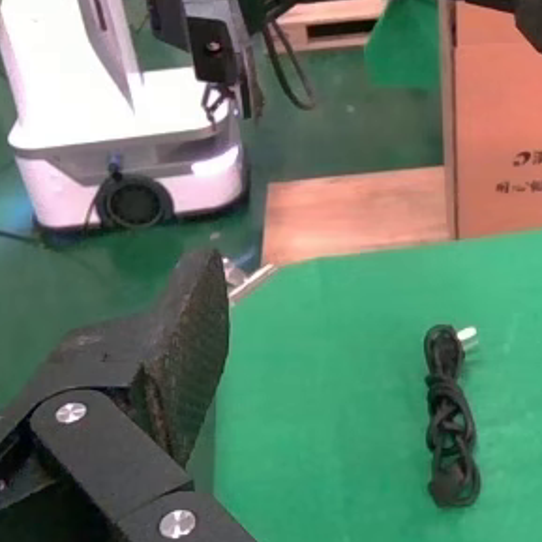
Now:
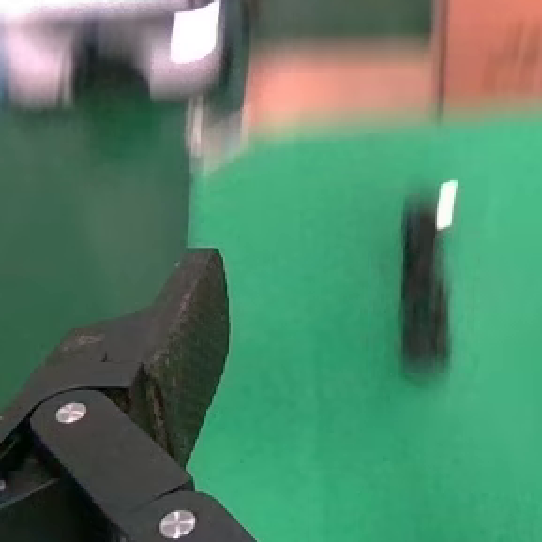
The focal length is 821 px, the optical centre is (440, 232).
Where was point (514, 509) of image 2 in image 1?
out of view
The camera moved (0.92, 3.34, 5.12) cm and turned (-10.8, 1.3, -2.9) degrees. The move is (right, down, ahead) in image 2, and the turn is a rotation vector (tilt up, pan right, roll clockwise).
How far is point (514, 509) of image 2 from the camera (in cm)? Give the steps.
In image 1: out of view, so can't triangulate
Depth ≈ 53.8 cm
